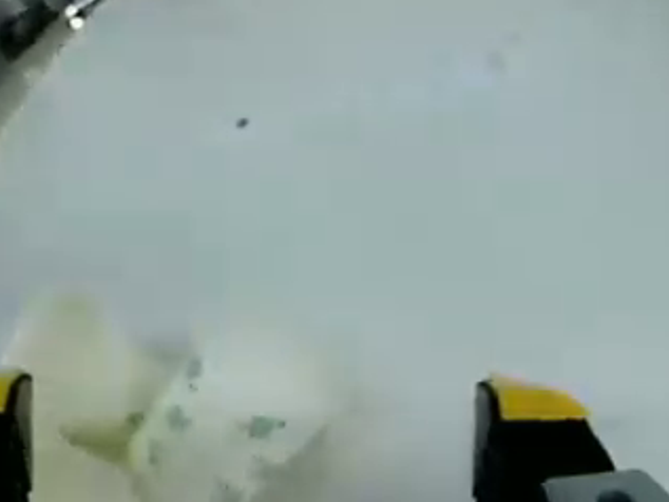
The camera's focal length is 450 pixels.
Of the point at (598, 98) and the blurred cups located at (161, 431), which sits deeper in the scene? The point at (598, 98)
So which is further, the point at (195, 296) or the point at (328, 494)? The point at (195, 296)
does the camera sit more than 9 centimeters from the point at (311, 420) Yes
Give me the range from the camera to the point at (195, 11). About 52.8 centimeters
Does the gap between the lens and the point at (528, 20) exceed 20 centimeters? Yes
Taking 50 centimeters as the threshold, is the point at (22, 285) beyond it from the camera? No
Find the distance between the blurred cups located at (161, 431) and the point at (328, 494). About 7.9 centimeters
